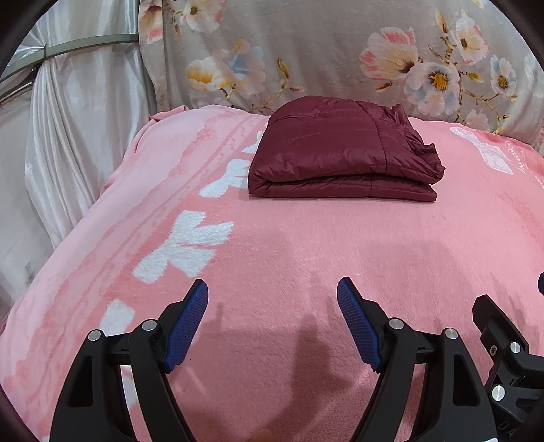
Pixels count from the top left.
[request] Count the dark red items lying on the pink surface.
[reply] There is one dark red item on the pink surface.
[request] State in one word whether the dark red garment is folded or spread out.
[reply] Folded
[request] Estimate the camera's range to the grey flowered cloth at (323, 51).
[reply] 40 centimetres
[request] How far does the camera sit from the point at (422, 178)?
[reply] 21 centimetres
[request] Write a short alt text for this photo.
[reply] Dark red padded garment on a pink bed
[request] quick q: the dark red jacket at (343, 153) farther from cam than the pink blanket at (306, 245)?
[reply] yes
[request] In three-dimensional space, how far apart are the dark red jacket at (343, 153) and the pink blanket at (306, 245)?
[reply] 12 centimetres
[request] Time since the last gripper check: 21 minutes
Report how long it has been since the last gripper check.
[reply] 21 minutes
